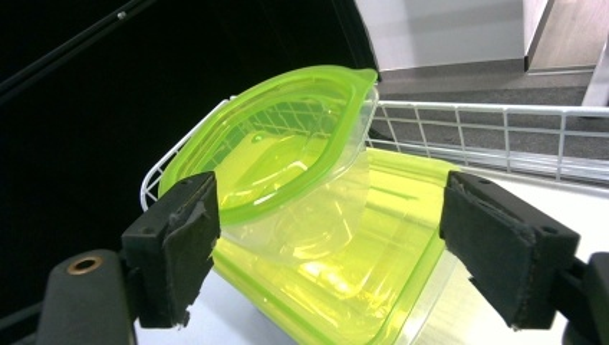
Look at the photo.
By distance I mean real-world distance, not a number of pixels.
Any idea how far the spot at (x=290, y=322) is from the spot at (x=48, y=144)?
Answer: 44.1 in.
Which is the far one, the spot at (x=134, y=32) or the spot at (x=48, y=81)?
Answer: The spot at (x=134, y=32).
Tell me the distance from the camera to the spot at (x=48, y=144).
Answer: 36.9 in.
